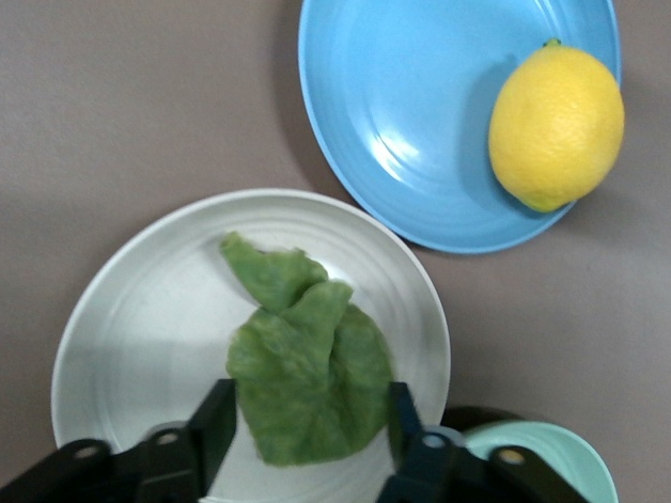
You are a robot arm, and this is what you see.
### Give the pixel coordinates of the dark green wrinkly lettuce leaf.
(307, 360)

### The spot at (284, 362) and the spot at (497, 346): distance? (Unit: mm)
Close to 150 millimeters.

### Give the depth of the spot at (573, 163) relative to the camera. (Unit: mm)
Maybe 205 millimeters.

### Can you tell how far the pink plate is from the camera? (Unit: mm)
I can't answer that: there isn't a pink plate in the photo.

